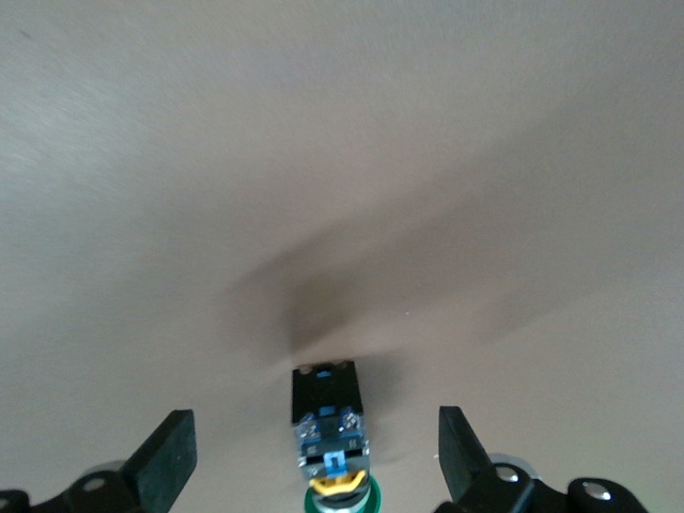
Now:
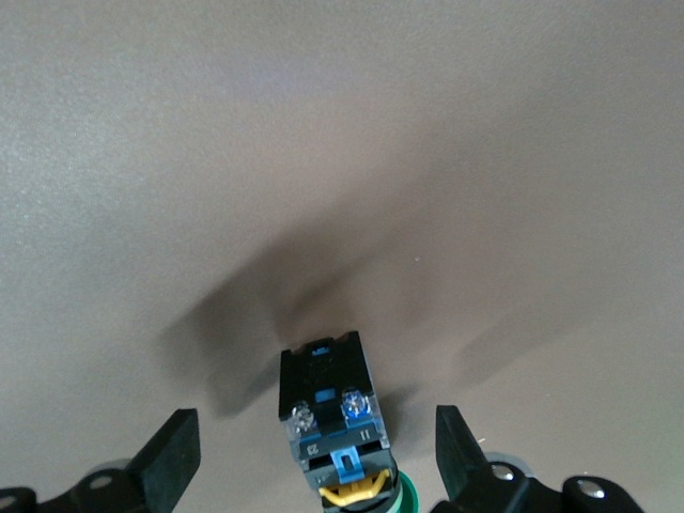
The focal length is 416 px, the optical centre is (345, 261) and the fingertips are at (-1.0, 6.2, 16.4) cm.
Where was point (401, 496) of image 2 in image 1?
[369, 493]
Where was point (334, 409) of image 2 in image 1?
[332, 422]
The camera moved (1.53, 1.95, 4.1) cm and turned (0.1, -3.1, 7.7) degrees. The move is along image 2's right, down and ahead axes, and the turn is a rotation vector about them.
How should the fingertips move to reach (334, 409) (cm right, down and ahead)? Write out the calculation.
Same point in image 1: (332, 422)
Lens distortion: small
With the camera's turn undone = (332, 422) rotated by (-0.1, 3.1, -7.7) degrees = (376, 422)
Shift in x = 376 − 334 = 42 px
Pixels from centre = 376 − 345 = 31 px
Depth = (focal length × move right − pixels from centre × move ahead) / shift = (416 × 1.53 − 31 × 4.1) / 42 = (636.48 − 127.1) / 42 = 509.38 / 42 = 12.1 cm
Right of the camera = (x − centre x) × depth / focal length = (334 − 345) × 12.1 / 416 = -0.3 cm
Down from the camera = (y − centre y) × depth / focal length = (409 − 261) × 12.1 / 416 = 4.3 cm
Offset = (right, down, depth) − fingertips = (-0.3, 4.3, 12.1) − (-1.0, 6.2, 16.4) = (0.7, -1.9, -4.3) cm
Between the fingers? no
